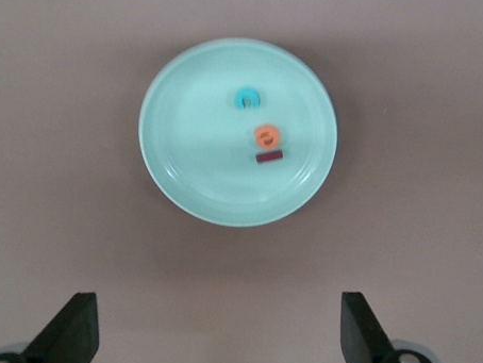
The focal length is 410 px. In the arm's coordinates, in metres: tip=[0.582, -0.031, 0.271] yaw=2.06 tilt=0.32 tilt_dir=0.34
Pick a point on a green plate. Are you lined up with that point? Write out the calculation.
Green plate: pixel (226, 87)
Going straight down, the gripper lands at: (248, 98)
Error right in the picture: about -0.023 m
Error up in the picture: about 0.011 m
Picture right, in the arm's axes = (cos(yaw), sin(yaw)) = (cos(2.06), sin(2.06)) = (-0.470, 0.883)
Picture up, in the arm's axes = (-sin(yaw), cos(yaw)) = (-0.883, -0.470)
Move = error right * picture right + error up * picture up = -0.023 * (-0.470, 0.883) + 0.011 * (-0.883, -0.470) = (0.001, -0.025) m
Goal = tip + move = (0.582, -0.031) + (0.001, -0.025) = (0.583, -0.056) m
Length of the move = sqrt(0.001^2 + (-0.025)^2) = 0.025 m
Lined up (within 0.02 m)? 0.025 >= 0.02, so no
